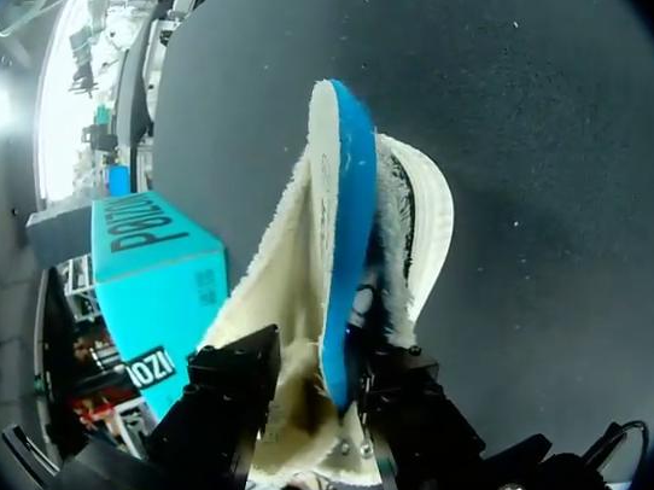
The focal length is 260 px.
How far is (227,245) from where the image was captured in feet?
0.90

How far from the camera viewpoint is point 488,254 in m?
0.11

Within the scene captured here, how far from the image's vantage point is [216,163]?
25.7 cm

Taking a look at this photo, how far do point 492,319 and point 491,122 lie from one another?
0.10 metres

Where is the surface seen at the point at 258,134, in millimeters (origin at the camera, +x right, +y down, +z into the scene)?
(-58, -95, 200)

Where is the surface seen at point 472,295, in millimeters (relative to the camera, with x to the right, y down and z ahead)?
(78, 27, 119)

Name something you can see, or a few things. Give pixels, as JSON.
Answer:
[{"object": "blue insole", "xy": [346, 243]}]

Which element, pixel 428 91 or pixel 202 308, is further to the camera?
pixel 202 308

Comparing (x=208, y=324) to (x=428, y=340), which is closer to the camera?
(x=428, y=340)

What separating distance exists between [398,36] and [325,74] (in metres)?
0.06

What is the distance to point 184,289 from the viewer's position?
242 mm

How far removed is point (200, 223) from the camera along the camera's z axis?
31.2 centimetres

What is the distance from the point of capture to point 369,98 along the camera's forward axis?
5.16 inches

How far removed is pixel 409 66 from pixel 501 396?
202mm

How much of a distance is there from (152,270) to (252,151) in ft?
0.50

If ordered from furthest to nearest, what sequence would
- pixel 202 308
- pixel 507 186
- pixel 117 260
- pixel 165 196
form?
1. pixel 165 196
2. pixel 202 308
3. pixel 117 260
4. pixel 507 186

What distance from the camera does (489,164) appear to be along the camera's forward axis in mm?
100

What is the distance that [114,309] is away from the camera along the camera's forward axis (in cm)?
17.7
